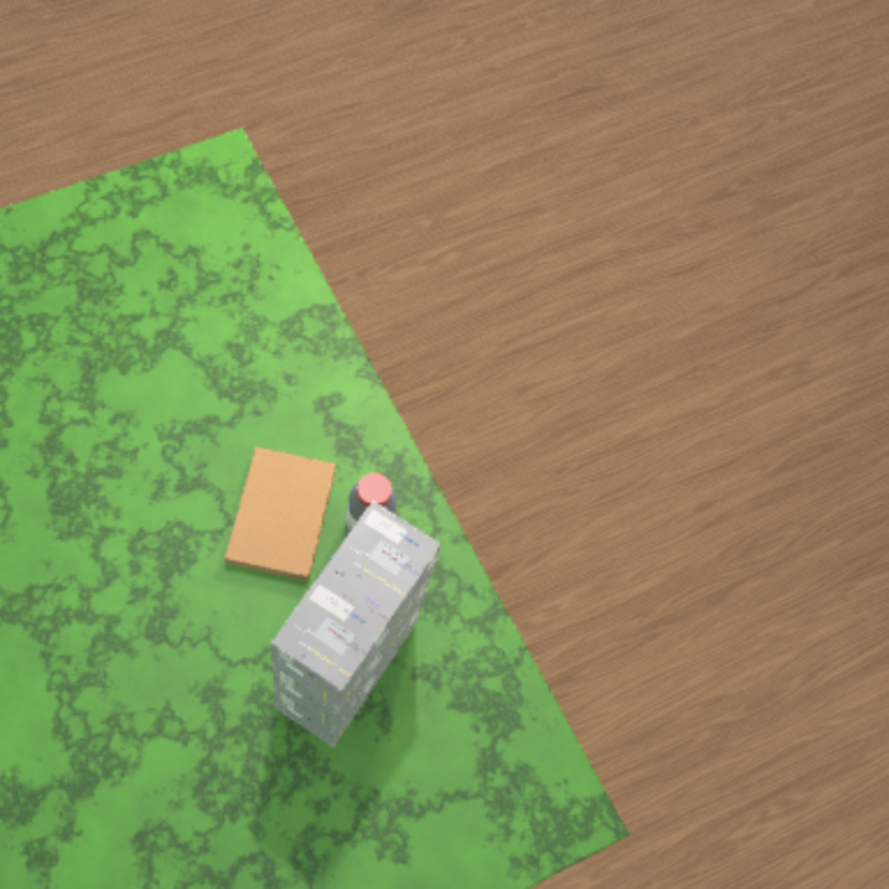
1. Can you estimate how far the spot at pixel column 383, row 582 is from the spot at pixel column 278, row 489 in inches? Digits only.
10.6
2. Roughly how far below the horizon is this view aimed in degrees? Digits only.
63
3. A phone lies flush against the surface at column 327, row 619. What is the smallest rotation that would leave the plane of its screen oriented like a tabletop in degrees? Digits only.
0
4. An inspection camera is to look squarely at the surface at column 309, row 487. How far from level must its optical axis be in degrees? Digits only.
90
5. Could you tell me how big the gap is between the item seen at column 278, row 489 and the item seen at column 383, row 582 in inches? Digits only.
1.7
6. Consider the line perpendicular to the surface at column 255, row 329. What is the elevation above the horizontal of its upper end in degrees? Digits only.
90
